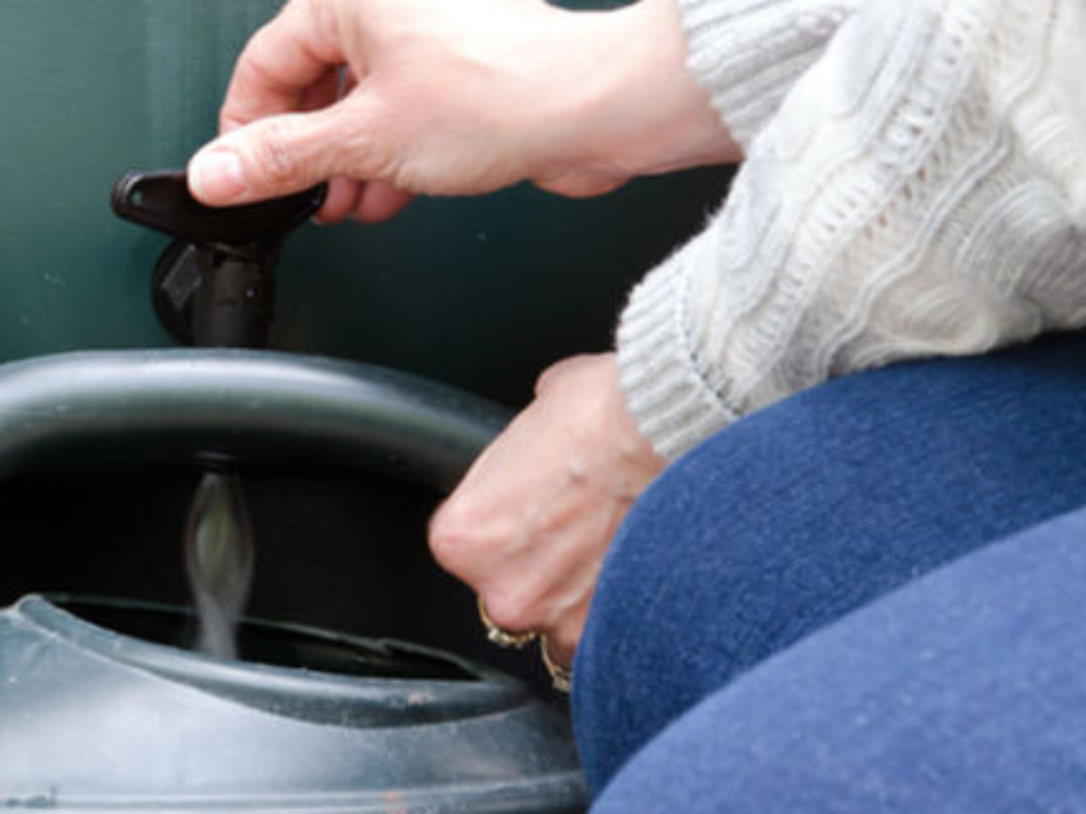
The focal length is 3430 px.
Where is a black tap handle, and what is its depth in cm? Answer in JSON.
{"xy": [212, 258], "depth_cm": 102.4}
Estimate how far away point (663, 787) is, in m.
0.741
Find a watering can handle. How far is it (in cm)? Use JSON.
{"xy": [26, 427], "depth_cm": 96.3}
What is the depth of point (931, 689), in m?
0.723
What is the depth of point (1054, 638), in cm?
71.9
